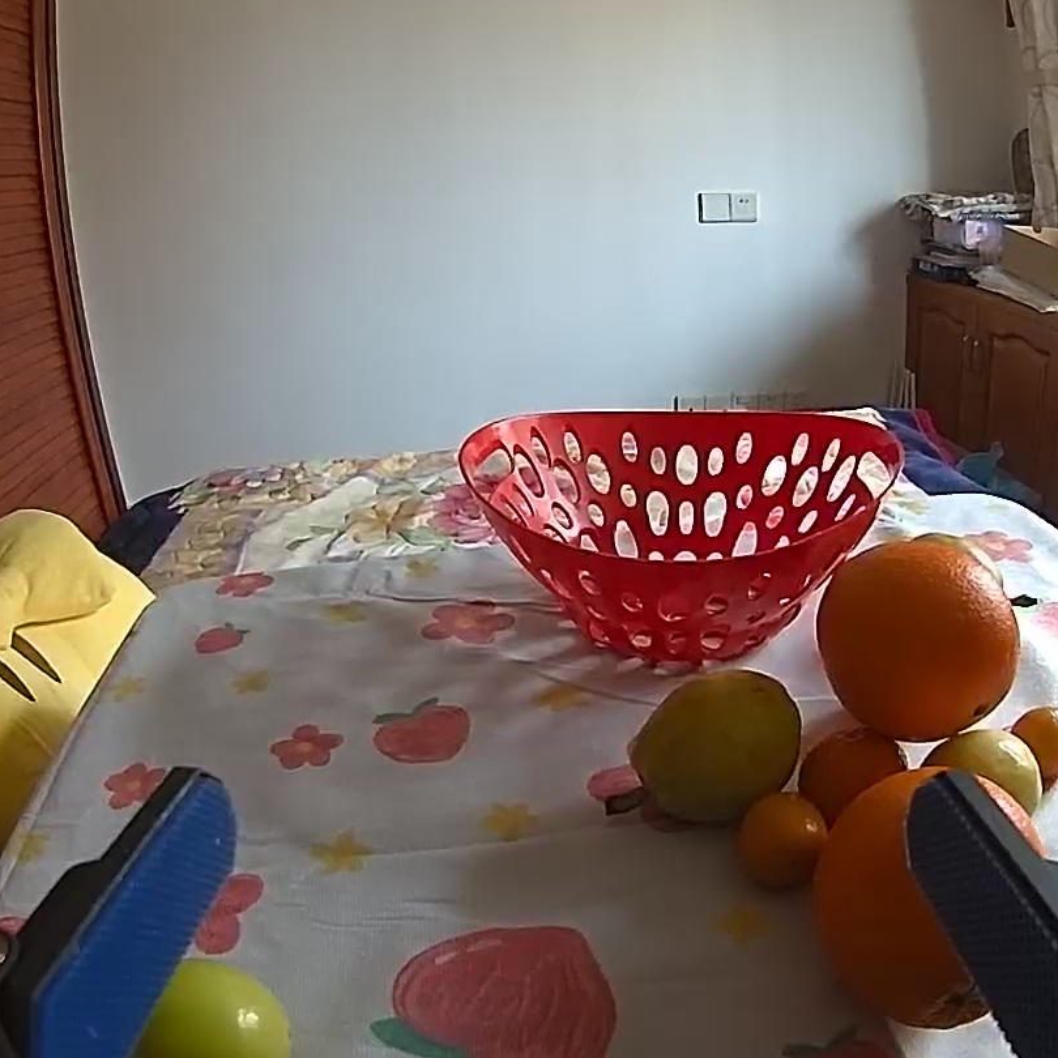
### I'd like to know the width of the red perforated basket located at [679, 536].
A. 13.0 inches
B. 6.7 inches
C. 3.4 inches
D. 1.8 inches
B. 6.7 inches

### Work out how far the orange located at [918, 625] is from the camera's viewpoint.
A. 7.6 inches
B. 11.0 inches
B. 11.0 inches

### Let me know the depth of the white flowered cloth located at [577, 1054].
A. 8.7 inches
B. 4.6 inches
A. 8.7 inches

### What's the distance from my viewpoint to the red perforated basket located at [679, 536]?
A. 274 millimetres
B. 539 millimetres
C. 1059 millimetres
B. 539 millimetres

